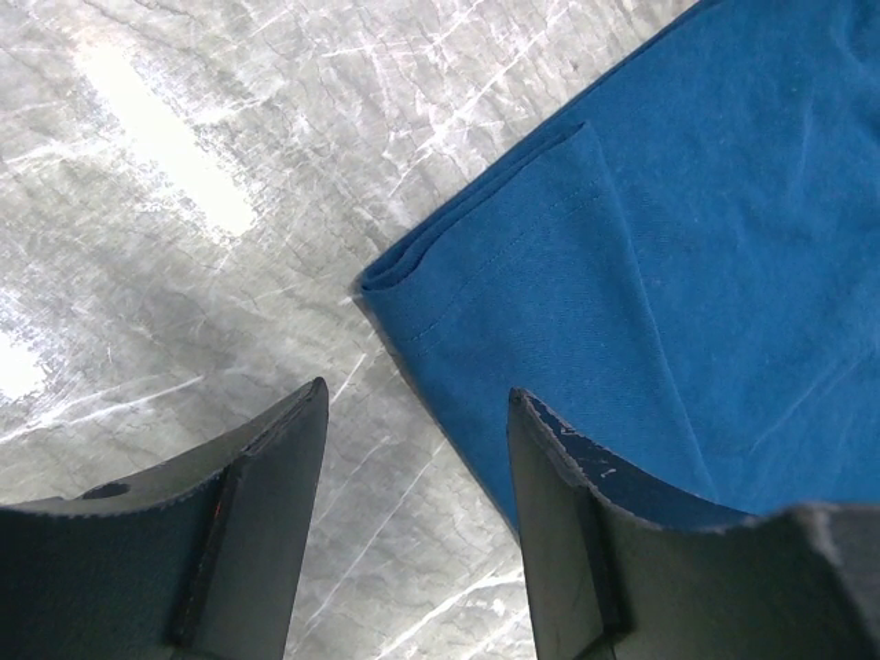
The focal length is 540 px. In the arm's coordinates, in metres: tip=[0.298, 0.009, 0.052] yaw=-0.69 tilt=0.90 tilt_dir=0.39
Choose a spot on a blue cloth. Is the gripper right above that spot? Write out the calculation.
Blue cloth: at (662, 268)
Spot straight below the gripper: (360, 372)
Gap right in the picture: about 0.142 m
Gap up in the picture: about 0.037 m
Picture right, in the arm's axes = (cos(yaw), sin(yaw)) = (cos(-0.69), sin(-0.69)) = (0.771, -0.637)
Picture up, in the arm's axes = (-sin(yaw), cos(yaw)) = (0.637, 0.771)
Move = gap right * picture right + gap up * picture up = 0.142 * (0.771, -0.637) + 0.037 * (0.637, 0.771) = (0.133, -0.062) m
Target = tip + move = (0.298, 0.009) + (0.133, -0.062) = (0.431, -0.053) m
Length of the move = sqrt(0.133^2 + (-0.062)^2) = 0.147 m
Lined up (within 0.02 m)? 0.147 >= 0.02, so no
